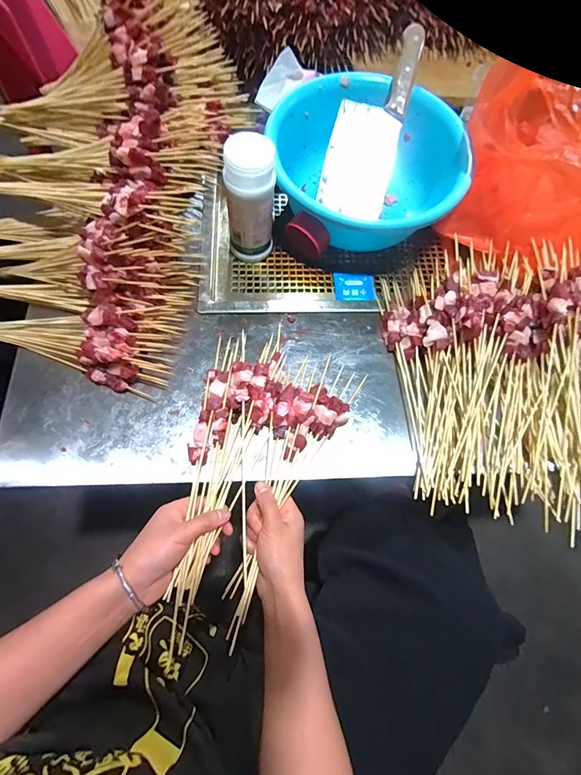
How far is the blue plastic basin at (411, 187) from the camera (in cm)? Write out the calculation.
Endpoints: (276, 161), (472, 161)
True span ~ 31.2 cm
Span in the image = 472 - 276 = 196 px
Focal length ~ 360 px
Distance from the camera = focal length * true span / span in the image = 360 * 31.2 / 196 = 57.3 cm
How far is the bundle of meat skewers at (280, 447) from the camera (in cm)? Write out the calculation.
Endpoints: (302, 363), (179, 654)
True span ~ 36.1 cm
Span in the image = sqrt((302 - 179)**2 + (654 - 363)**2) = 316 px
Distance from the camera = focal length * true span / span in the image = 360 * 36.1 / 316 = 41.1 cm
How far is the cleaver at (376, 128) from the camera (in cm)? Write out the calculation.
Endpoints: (410, 23), (361, 220)
True span ~ 31.6 cm
Span in the image = sqrt((410 - 361)**2 + (220 - 23)**2) = 203 px
Distance from the camera = focal length * true span / span in the image = 360 * 31.6 / 203 = 56.0 cm
